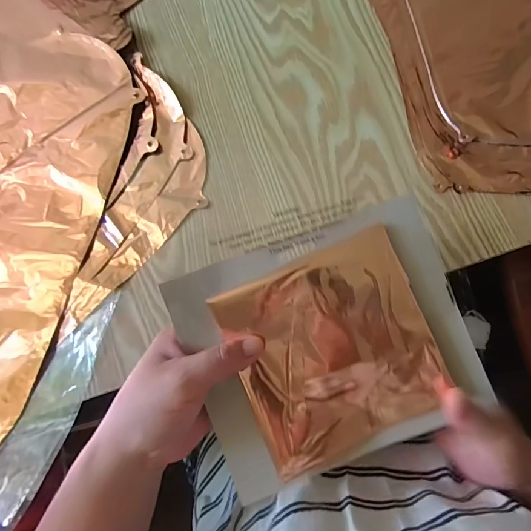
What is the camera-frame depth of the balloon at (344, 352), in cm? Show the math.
Opposite edges: (268, 275), (349, 459)
Physical span parallel to the image plane ≈ 14.3 cm
Span in pixels = √((349 - 268)² + (459 - 275)²) = 201 px
Focal length ≈ 380 px
Depth = focal length × physical span / span in pixels = 380 × 14.3 / 201 = 27.0 cm
